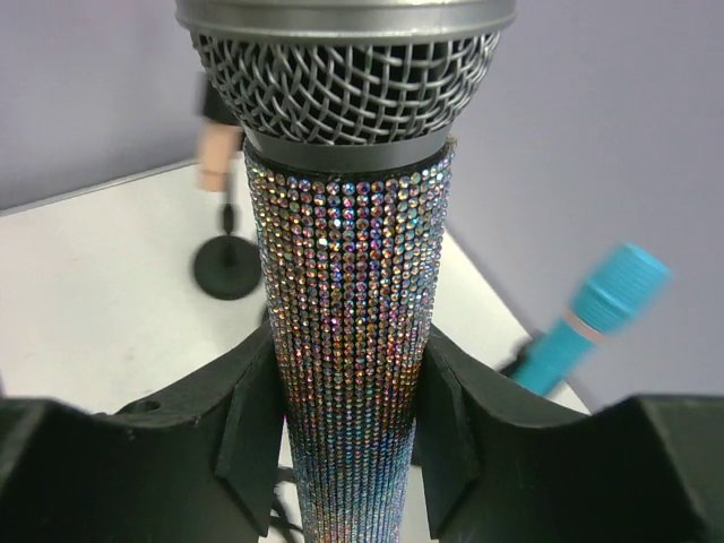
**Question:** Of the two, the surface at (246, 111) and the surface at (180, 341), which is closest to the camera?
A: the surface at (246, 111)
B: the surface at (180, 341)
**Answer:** A

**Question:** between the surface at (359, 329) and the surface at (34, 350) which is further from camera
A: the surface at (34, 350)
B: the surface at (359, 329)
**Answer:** A

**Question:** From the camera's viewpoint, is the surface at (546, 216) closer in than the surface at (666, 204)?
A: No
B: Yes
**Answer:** A

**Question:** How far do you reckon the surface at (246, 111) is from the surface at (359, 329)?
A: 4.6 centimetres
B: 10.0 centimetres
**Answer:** A

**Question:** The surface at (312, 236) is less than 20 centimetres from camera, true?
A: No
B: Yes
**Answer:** B

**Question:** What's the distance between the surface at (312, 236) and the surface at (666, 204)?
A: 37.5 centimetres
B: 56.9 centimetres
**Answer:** B

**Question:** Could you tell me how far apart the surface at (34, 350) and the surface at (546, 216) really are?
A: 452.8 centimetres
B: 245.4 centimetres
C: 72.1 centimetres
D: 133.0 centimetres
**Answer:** C

